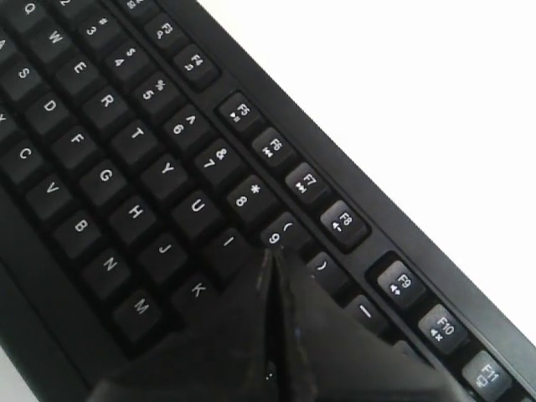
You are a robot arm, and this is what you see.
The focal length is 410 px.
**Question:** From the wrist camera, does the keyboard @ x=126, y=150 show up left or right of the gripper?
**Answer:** left

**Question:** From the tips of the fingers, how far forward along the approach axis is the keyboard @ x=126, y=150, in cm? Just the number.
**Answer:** 5.3

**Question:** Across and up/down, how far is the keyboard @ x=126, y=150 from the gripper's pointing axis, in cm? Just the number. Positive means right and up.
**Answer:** [-5.5, 3.0]

